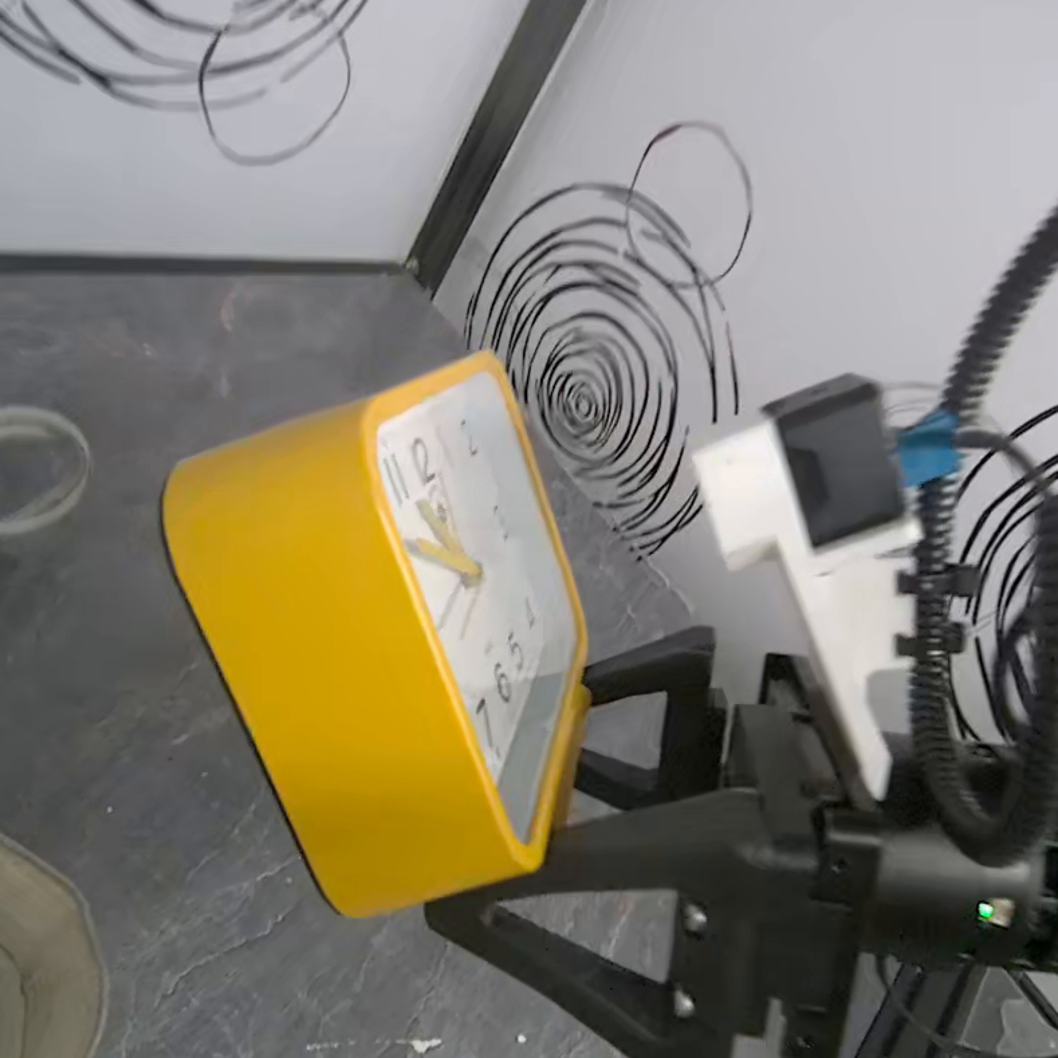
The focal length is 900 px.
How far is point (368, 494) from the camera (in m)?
0.16
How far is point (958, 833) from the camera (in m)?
0.21
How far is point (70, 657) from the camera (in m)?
0.45
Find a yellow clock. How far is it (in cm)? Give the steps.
Pixel: (357, 531)
Opposite edges: (318, 413), (491, 880)
Size in pixels = √((491 − 318)² + (880 − 413)²) = 498 px
Physical size ≈ 9.6 cm
Depth = focal length × physical size / size in pixels = 900 × 9.6 / 498 = 17.3 cm
